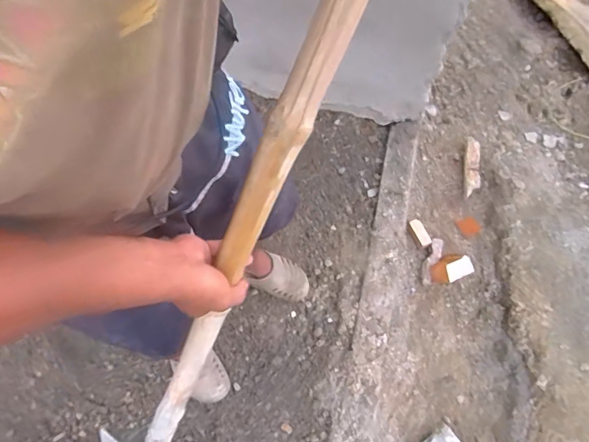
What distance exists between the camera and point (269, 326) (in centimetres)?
124.8

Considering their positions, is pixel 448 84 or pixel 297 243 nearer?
pixel 297 243

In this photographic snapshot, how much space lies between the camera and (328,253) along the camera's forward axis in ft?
4.368

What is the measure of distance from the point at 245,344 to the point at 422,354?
20.44 inches

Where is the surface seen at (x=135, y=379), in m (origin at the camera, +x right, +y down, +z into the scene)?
(-0.432, 0.431, 1.189)

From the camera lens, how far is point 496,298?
1.268 meters

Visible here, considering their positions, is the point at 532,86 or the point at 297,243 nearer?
the point at 297,243

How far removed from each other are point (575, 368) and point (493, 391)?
215 mm

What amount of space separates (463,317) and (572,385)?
33.1 centimetres

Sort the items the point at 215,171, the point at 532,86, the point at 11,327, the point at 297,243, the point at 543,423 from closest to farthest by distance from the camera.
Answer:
the point at 11,327 < the point at 215,171 < the point at 543,423 < the point at 297,243 < the point at 532,86

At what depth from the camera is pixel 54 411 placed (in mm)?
1160

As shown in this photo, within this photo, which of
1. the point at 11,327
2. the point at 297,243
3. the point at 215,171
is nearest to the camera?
the point at 11,327

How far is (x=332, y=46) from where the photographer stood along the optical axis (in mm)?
390

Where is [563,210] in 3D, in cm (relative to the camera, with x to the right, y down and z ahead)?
(86.8, -3.4, 135.6)

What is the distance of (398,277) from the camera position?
134.6 centimetres

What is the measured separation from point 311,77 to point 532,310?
1084 millimetres

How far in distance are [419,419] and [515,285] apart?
481 millimetres

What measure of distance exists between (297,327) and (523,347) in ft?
2.070

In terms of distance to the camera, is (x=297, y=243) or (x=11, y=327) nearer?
(x=11, y=327)

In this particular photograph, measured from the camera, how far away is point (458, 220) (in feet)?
4.677

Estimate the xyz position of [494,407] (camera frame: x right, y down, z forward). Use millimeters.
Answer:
(541, 504, 1133)

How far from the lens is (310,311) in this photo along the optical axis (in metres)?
1.281

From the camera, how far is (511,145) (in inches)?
59.18
